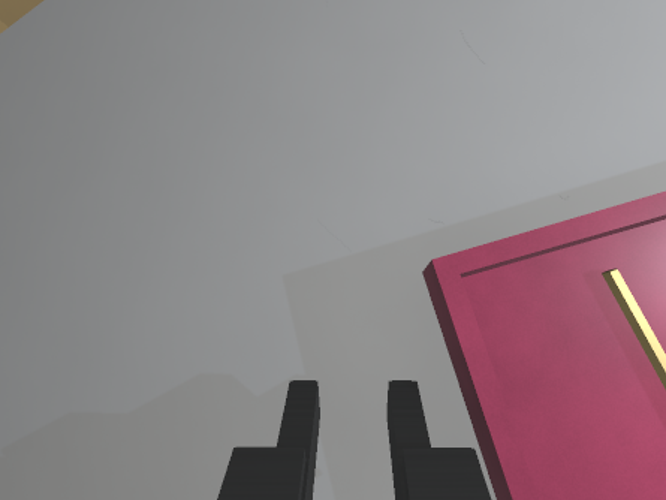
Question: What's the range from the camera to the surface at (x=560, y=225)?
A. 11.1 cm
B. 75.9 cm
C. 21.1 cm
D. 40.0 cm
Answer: A

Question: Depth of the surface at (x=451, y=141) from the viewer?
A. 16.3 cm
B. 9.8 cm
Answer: A

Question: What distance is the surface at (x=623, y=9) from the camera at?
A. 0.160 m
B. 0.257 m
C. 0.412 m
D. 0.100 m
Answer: A

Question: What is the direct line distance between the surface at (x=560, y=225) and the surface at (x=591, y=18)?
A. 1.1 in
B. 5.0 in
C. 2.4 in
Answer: B

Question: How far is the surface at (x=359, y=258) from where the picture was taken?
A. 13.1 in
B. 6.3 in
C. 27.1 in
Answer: B

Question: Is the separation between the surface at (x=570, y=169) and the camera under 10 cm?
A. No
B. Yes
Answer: A

